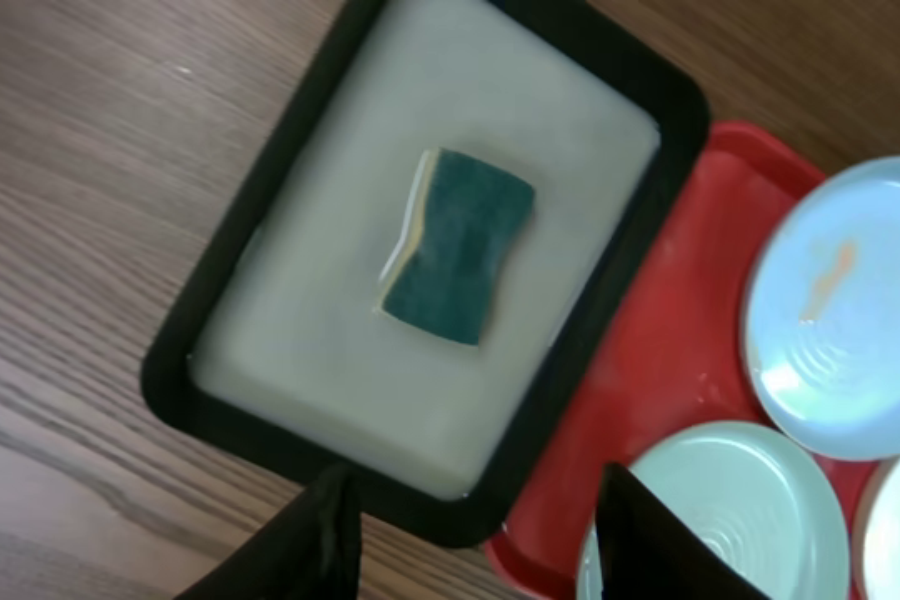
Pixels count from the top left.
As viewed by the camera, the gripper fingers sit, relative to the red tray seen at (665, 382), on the left.
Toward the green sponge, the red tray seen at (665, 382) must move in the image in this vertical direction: up.
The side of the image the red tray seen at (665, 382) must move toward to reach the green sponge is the left.
